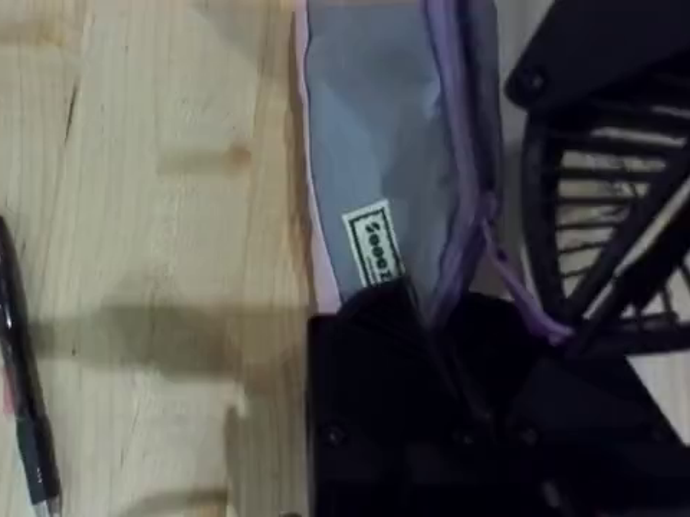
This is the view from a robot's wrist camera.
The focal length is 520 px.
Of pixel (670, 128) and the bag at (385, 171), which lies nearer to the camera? pixel (670, 128)
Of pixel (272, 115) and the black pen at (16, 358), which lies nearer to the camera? black pen at (16, 358)
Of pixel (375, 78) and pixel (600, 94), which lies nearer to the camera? pixel (600, 94)
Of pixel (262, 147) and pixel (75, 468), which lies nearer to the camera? pixel (75, 468)
